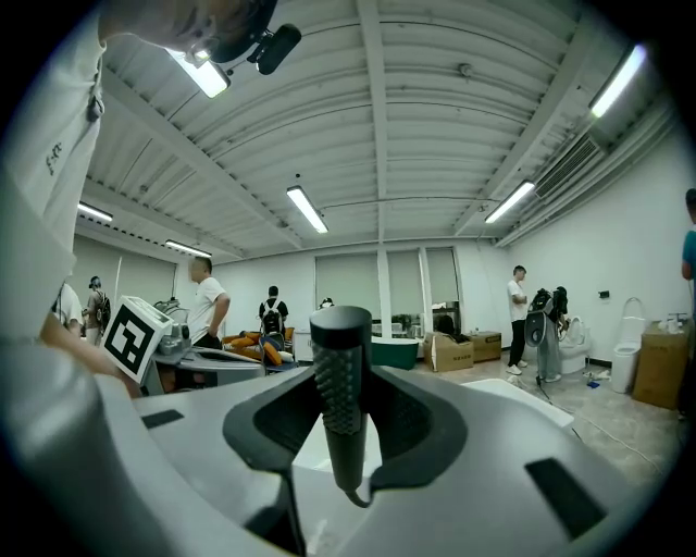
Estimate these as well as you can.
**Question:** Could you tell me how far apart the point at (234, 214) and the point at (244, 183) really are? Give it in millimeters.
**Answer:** Around 879 millimeters, point to point.

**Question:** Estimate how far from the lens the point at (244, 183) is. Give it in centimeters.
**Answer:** Somewhere near 174.7 centimeters.

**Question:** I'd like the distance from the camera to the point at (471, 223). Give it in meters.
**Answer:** 2.880 meters from the camera.

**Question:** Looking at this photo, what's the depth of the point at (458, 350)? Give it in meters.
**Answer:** The depth is 2.375 meters.

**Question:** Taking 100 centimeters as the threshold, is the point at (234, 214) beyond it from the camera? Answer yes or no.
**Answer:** Yes.

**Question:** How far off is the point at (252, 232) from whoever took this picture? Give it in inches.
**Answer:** 120.0 inches from the camera.

